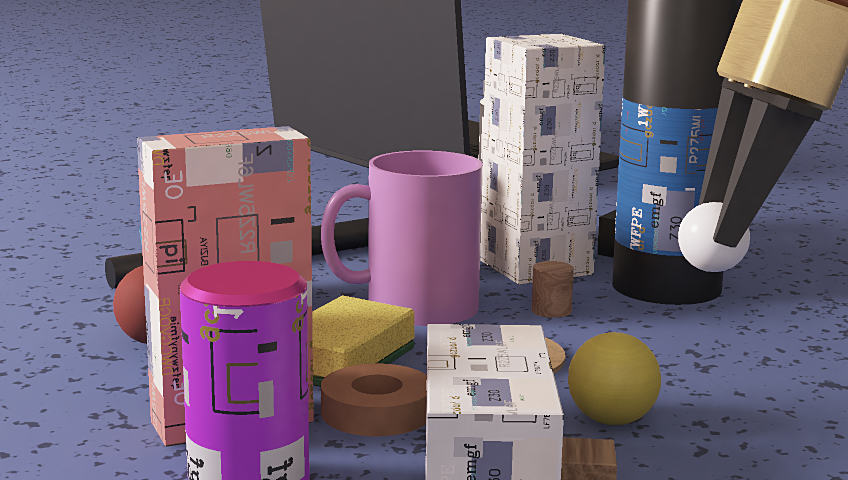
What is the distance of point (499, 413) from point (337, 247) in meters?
0.522

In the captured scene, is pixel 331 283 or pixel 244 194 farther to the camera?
pixel 331 283

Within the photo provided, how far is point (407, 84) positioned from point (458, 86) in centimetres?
8.1

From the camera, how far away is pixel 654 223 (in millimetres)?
1015

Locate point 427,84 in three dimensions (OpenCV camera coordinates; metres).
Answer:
(0.004, -0.157, 1.332)

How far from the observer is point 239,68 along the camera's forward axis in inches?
82.97

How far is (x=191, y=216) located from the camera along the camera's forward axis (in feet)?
2.431

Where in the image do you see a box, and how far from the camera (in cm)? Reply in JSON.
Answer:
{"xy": [541, 153], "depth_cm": 104.6}

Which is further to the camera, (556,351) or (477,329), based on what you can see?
(556,351)

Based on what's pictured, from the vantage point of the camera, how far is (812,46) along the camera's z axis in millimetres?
685

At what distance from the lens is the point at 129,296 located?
0.904 metres

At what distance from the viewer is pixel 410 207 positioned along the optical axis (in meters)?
0.952

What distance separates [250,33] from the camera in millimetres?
2509

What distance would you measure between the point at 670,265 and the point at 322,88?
1.917 feet

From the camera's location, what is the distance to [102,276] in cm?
107.8

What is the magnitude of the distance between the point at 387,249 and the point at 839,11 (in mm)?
396

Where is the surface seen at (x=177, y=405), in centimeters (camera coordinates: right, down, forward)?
(-14.4, 9.7, 76.8)

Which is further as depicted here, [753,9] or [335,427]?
[335,427]
